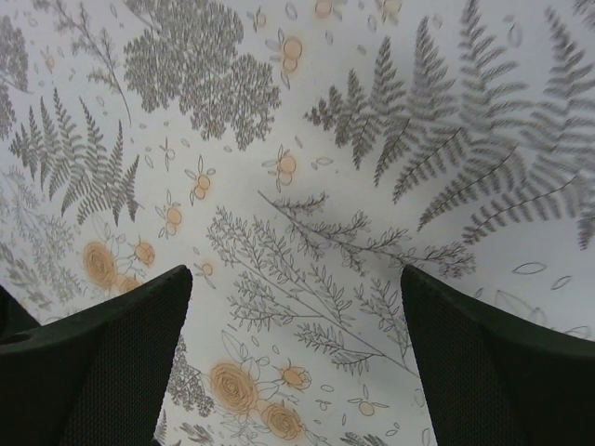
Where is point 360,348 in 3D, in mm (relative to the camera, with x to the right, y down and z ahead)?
(36, 69, 208)

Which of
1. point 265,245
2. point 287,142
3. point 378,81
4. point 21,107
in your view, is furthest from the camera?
point 21,107

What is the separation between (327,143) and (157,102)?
0.397 feet

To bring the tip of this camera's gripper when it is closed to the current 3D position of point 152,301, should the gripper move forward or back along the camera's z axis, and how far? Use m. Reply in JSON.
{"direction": "back", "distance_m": 0.040}

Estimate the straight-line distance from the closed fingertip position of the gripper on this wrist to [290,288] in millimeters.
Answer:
73

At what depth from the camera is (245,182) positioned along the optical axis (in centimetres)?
21.8

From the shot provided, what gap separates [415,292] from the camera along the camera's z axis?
12.9cm

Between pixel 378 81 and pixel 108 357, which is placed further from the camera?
pixel 378 81

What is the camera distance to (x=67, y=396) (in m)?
0.070

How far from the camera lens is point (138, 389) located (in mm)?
100

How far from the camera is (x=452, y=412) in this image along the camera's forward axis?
9.8 cm

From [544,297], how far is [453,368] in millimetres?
95

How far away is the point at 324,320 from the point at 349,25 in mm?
157

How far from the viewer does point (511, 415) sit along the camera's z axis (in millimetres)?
71

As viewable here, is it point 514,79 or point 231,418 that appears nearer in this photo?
point 514,79

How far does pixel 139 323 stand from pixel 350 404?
161mm

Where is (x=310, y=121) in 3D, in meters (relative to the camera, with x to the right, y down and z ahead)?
(0.007, -0.056, 0.193)

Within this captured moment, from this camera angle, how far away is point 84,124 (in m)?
0.270

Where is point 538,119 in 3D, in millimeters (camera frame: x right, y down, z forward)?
(100, -45, 150)

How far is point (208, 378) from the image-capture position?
0.268 metres

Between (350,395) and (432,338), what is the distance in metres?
0.125

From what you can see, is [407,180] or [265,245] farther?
[265,245]

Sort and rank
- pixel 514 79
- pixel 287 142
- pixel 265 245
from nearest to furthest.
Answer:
pixel 514 79
pixel 287 142
pixel 265 245

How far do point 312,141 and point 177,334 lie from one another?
117 millimetres

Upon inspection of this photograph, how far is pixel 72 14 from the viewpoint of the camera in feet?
0.826

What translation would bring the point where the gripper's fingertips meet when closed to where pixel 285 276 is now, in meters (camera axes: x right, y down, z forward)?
(-0.006, 0.010, 0.071)

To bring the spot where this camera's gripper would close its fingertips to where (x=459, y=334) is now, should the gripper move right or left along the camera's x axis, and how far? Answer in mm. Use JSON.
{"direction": "right", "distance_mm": 43}
